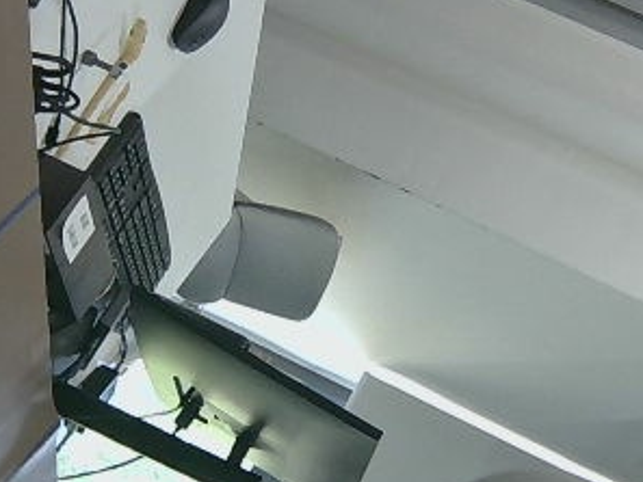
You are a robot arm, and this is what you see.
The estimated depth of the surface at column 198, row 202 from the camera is 1.66 meters.
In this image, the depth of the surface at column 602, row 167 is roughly 2.58 meters.
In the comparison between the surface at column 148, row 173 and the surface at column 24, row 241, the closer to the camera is the surface at column 24, row 241.
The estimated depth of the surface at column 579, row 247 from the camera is 2.43 meters.
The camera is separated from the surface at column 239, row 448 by 1.30 meters.
